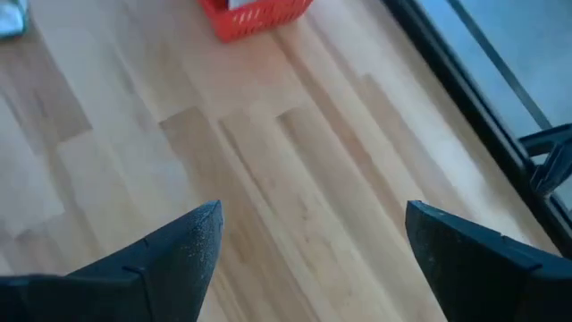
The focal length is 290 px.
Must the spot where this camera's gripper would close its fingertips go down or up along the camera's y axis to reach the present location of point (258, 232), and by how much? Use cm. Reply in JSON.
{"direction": "down", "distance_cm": 3.9}

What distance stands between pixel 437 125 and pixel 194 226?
288 mm

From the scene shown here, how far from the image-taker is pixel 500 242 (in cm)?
7.1

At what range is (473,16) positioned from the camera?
152.0cm

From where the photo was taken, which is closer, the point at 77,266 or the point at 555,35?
the point at 77,266

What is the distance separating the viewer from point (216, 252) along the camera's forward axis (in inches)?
3.94

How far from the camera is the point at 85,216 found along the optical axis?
0.21 metres

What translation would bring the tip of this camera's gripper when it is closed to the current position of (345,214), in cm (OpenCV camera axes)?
(3.9, 2.8, 14.8)

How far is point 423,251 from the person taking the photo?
95 millimetres

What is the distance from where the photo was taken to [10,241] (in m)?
0.20

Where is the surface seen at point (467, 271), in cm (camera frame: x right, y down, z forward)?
(4.6, 2.8, 7.5)

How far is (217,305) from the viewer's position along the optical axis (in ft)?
0.72

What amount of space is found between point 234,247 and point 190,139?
96 millimetres

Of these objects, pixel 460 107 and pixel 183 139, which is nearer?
pixel 183 139

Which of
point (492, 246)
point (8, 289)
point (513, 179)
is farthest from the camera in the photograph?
point (513, 179)

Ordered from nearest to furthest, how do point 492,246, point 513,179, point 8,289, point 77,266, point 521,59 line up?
point 8,289 < point 492,246 < point 77,266 < point 513,179 < point 521,59

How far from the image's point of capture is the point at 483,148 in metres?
0.31

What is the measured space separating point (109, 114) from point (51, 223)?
0.299ft

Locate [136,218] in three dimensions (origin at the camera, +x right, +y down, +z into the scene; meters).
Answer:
(-0.118, 0.043, 0.222)

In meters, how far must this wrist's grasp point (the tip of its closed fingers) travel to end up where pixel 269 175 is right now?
0.14

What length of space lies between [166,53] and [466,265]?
0.890 ft

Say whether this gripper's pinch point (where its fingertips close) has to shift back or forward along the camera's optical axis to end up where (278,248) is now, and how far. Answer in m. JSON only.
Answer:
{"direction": "forward", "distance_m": 0.130}

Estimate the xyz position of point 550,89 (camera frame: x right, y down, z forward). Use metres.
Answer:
(1.368, -0.381, 1.510)

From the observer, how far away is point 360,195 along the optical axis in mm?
265

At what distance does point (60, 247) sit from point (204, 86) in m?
0.17

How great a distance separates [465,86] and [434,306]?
0.22 metres

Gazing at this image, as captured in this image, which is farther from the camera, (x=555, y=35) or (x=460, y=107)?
(x=555, y=35)
